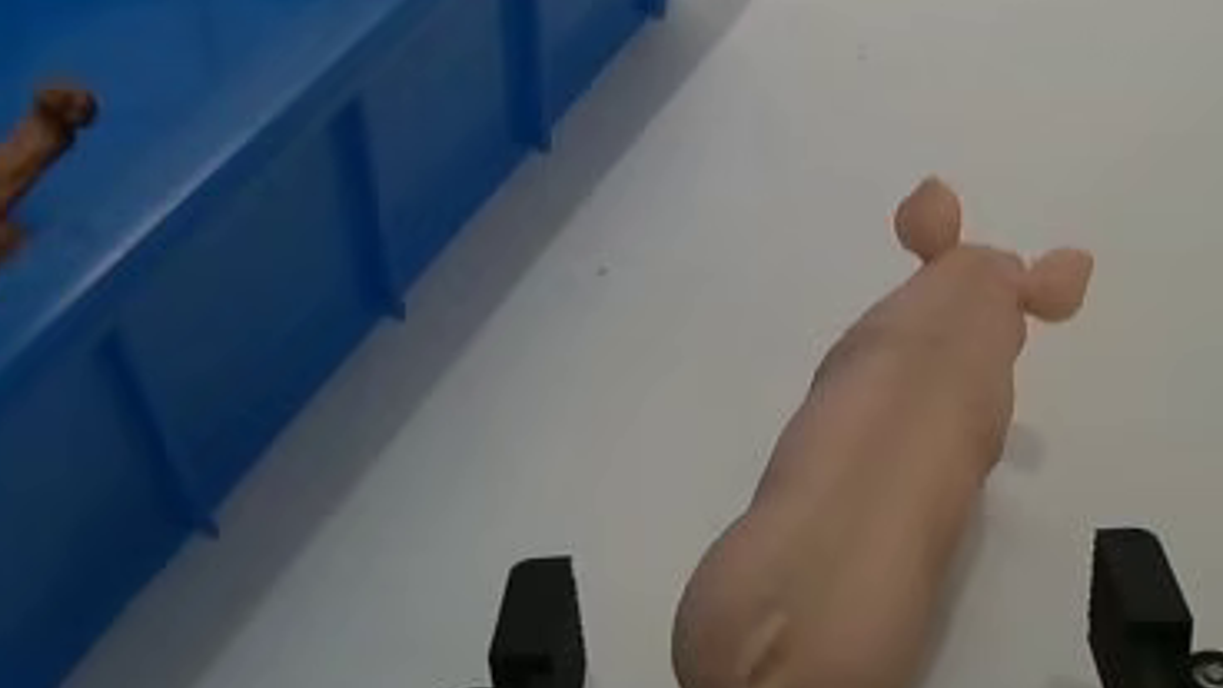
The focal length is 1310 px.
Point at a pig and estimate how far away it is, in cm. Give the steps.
Position in the image: (889, 453)
Opposite edges: (767, 471), (962, 554)
Size in pixels = sqrt((962 - 767)^2 + (554 - 471)^2) = 212 px
Physical size: about 2.8 cm
Depth = focal length * physical size / size in pixels = 1310 * 2.8 / 212 = 17.3 cm
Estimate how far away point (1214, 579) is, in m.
0.217
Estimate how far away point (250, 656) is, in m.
0.185
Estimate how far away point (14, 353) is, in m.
0.132
